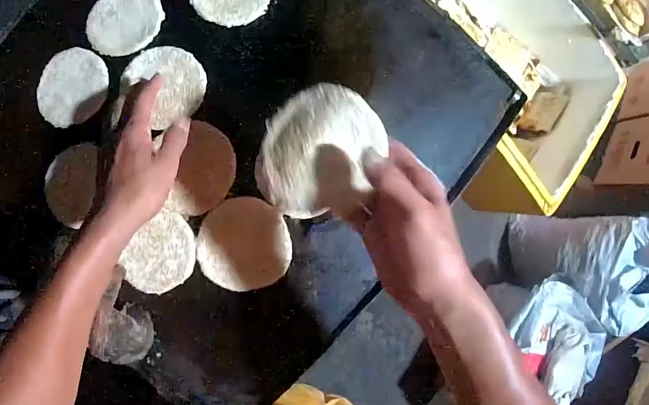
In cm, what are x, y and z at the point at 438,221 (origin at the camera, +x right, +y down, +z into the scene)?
(8.2, 1.4, 30.0)

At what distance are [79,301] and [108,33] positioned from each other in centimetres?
33.7

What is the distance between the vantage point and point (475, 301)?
0.296 metres

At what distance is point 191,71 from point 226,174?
0.421ft

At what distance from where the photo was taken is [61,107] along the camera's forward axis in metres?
0.444

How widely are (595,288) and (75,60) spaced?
3.895 ft

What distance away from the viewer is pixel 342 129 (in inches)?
13.52

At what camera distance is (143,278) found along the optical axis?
1.497ft

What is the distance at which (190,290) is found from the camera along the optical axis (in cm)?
46.8

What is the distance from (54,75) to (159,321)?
338mm

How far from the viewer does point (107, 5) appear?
45.0cm

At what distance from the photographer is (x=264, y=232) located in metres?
0.479

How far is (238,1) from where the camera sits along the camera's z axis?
18.68 inches

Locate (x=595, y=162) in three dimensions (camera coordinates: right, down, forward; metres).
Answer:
(0.939, -0.125, 1.245)

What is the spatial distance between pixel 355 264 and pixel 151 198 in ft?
0.804

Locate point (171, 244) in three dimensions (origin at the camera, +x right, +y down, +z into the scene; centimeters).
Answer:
(-17.3, 4.9, 46.2)

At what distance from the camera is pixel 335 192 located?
49.7 cm
